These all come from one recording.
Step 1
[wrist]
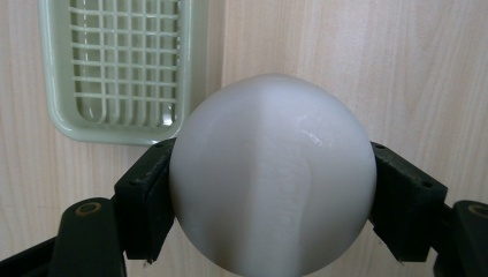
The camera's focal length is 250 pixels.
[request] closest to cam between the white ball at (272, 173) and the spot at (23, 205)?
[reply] the white ball at (272, 173)
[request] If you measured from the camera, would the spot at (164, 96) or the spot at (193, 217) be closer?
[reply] the spot at (193, 217)
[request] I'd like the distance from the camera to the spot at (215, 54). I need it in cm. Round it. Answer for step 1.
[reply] roughly 16 cm
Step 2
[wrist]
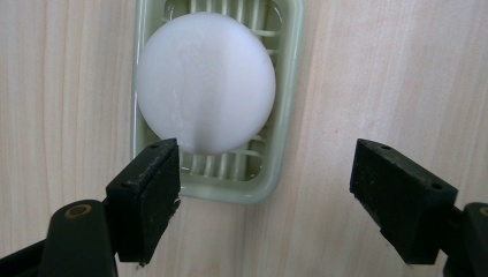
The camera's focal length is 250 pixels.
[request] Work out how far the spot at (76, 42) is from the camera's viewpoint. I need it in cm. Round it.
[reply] roughly 16 cm
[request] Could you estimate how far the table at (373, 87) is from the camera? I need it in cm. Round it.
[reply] roughly 15 cm
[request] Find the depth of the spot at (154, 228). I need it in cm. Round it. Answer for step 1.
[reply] roughly 7 cm
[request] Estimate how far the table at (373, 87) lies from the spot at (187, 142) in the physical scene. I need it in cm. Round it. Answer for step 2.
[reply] roughly 12 cm
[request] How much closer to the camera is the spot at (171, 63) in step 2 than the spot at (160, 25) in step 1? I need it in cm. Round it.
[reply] 3 cm
